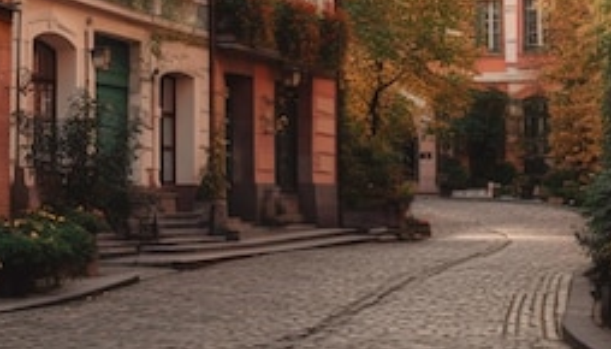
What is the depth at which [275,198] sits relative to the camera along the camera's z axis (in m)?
32.0

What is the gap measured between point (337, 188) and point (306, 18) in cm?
437

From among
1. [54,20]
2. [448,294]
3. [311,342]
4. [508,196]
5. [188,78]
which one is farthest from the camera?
[508,196]

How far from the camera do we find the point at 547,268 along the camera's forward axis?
23646 mm

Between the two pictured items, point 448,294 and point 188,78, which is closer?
point 448,294

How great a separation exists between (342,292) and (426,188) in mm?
45056

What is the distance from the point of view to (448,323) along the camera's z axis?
15474 mm

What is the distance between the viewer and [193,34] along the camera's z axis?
28653mm

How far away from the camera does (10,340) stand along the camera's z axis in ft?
45.0

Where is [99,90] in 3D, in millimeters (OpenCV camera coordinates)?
(-3316, -1358, 25469)

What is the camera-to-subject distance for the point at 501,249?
1166 inches

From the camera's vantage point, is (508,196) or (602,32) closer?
(602,32)

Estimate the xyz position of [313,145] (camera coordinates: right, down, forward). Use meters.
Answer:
(0.17, -0.62, 34.08)

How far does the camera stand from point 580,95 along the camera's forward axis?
155ft

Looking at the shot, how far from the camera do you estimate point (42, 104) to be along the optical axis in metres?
23.8

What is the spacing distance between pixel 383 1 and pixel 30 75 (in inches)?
870

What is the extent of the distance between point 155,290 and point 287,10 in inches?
543

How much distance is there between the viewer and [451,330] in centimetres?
1481

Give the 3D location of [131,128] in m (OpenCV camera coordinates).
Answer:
(-2.57, -0.67, 23.35)

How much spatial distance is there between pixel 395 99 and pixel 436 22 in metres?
3.16

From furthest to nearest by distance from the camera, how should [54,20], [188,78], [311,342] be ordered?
[188,78]
[54,20]
[311,342]

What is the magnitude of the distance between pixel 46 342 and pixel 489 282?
8508mm

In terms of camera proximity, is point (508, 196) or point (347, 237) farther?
point (508, 196)
